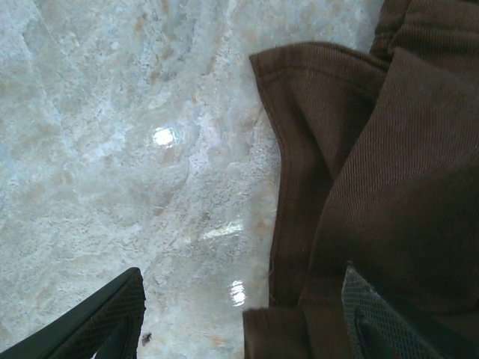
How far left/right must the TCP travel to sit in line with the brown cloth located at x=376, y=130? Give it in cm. right 6.7 cm
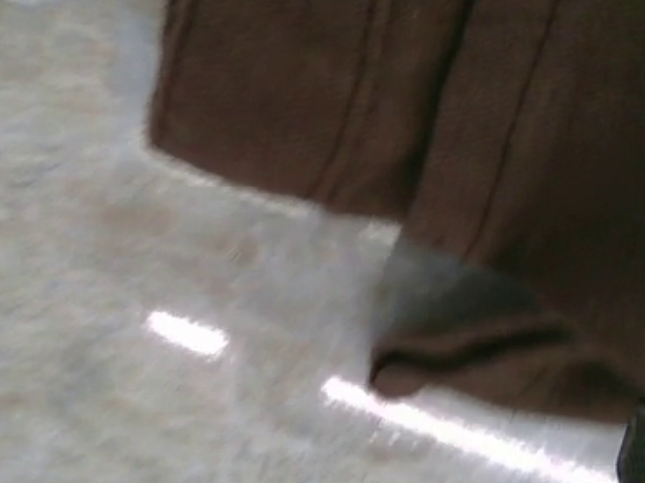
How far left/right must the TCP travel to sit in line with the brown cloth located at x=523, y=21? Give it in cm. right 4.7 cm
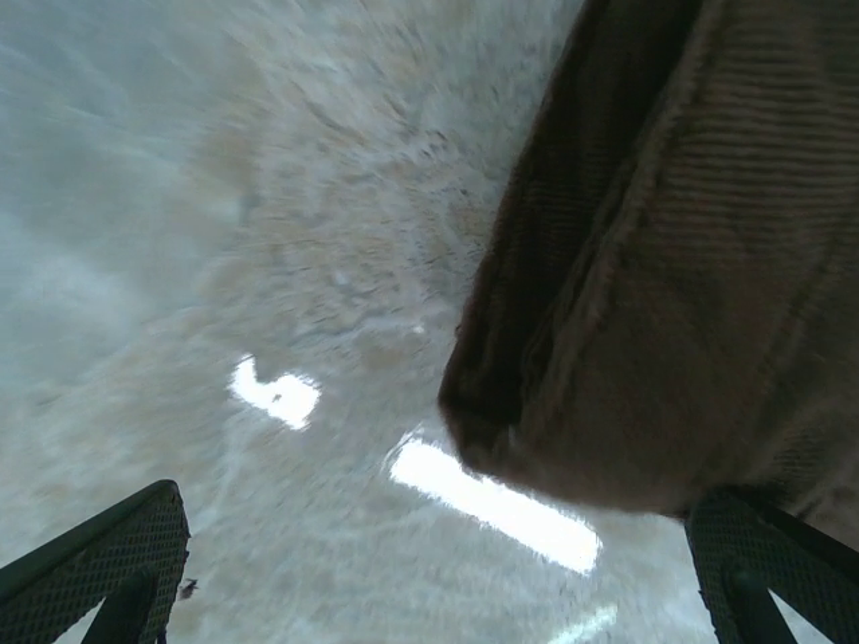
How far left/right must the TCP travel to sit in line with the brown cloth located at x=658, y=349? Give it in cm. right 3.8 cm
